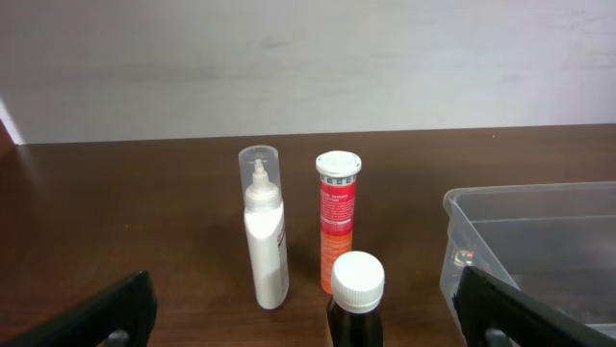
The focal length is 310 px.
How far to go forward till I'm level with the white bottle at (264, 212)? Approximately 134 mm
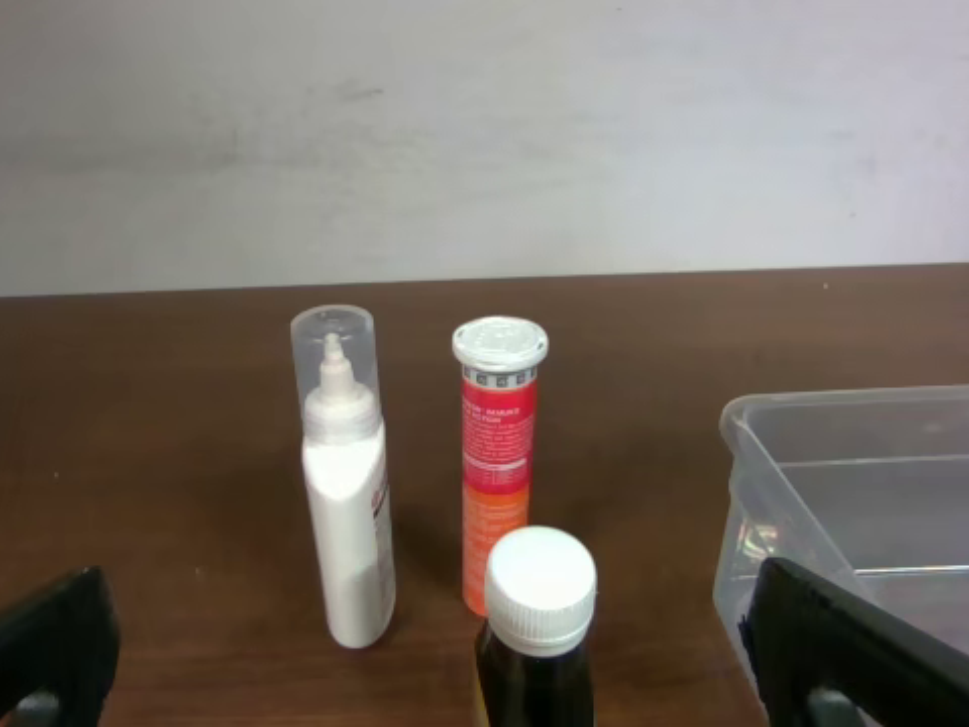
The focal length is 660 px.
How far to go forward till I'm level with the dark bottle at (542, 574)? Approximately 62 mm
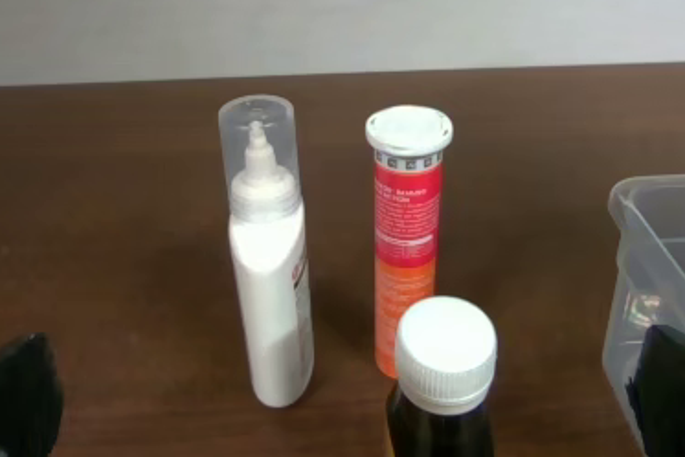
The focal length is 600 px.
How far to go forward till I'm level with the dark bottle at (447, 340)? Approximately 62 mm
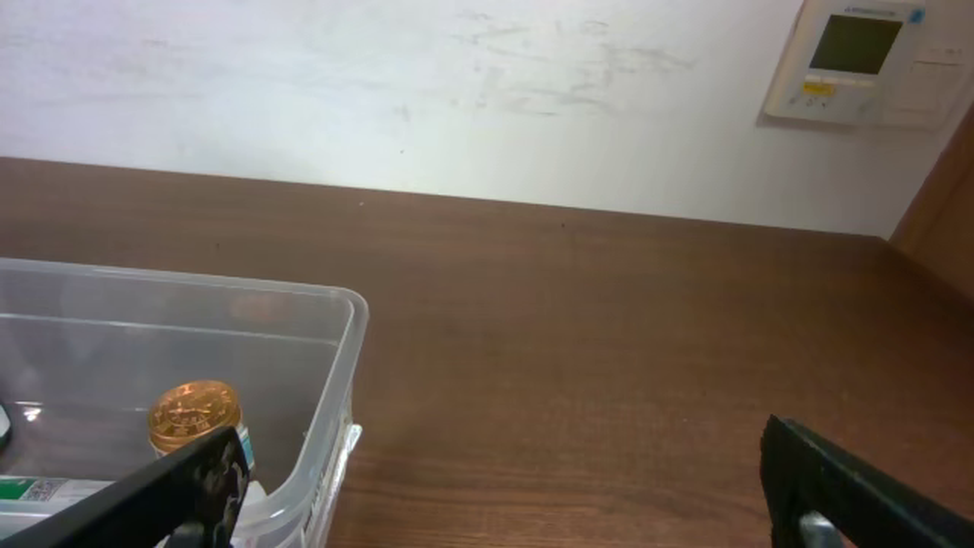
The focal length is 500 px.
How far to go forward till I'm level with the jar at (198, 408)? Approximately 116 mm
